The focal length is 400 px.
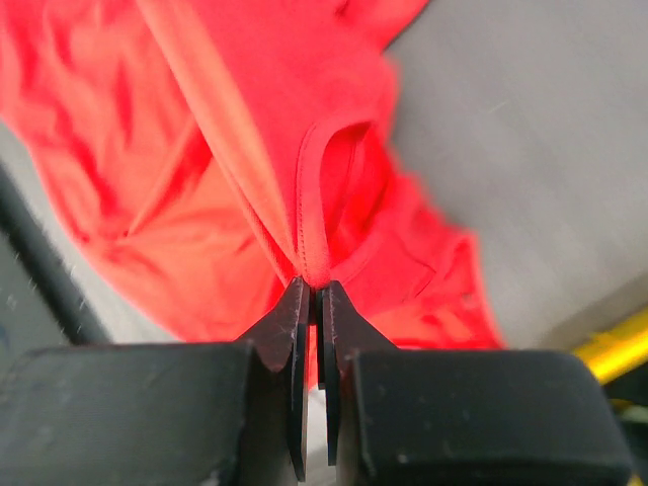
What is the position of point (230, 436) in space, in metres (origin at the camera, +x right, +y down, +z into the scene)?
(-0.009, 0.019, 0.038)

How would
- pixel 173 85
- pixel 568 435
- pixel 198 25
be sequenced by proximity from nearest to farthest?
pixel 568 435 < pixel 198 25 < pixel 173 85

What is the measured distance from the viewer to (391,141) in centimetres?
36.0

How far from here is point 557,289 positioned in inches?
13.72

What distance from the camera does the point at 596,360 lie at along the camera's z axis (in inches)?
11.58

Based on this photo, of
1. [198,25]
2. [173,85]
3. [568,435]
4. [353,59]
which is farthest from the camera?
[173,85]

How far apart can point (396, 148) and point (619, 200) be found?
198mm

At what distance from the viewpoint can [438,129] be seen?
13.98 inches

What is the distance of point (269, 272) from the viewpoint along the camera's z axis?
1.207 feet

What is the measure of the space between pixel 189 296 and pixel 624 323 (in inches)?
15.42

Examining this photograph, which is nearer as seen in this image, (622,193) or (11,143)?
(622,193)

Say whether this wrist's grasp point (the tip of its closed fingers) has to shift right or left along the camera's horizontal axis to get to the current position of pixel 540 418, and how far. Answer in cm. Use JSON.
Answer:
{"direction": "right", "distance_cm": 2.0}

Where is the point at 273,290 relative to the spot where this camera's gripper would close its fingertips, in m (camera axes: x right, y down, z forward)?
(-0.045, 0.026, 0.218)

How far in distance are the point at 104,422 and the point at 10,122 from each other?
1.644 feet

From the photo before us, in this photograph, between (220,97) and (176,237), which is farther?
(176,237)

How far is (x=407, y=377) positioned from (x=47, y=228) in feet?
1.552

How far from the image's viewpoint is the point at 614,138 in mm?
339

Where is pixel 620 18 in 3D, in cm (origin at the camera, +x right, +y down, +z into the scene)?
(25.2, -19.1, 33.7)

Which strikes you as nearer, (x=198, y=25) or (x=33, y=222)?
(x=198, y=25)

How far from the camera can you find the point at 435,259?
0.345 metres

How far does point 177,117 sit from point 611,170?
39.7cm

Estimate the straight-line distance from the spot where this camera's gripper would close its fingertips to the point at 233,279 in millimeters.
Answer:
241

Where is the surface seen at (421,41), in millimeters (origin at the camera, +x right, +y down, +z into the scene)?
(87, -181, 355)

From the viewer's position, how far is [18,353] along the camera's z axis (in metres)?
0.408

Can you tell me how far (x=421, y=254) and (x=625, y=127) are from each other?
0.207 m

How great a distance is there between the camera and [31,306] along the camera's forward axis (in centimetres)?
40.7

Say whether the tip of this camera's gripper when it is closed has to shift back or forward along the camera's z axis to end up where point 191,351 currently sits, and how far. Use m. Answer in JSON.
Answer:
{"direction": "back", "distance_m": 0.114}
